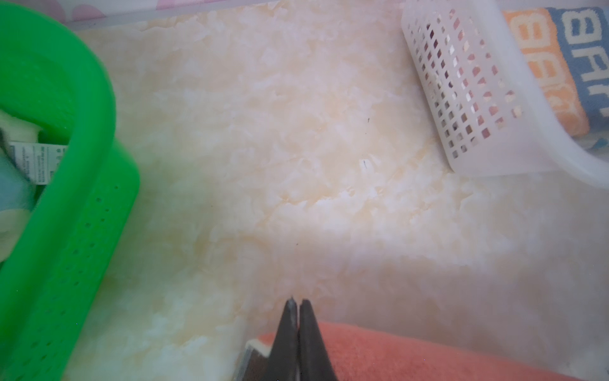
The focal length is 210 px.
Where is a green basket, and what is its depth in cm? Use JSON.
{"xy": [55, 88], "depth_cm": 13.6}
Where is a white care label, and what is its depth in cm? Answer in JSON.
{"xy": [43, 160], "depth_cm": 16.6}
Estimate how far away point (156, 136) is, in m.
0.201
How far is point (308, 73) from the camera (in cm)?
23.4
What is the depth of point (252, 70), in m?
0.229
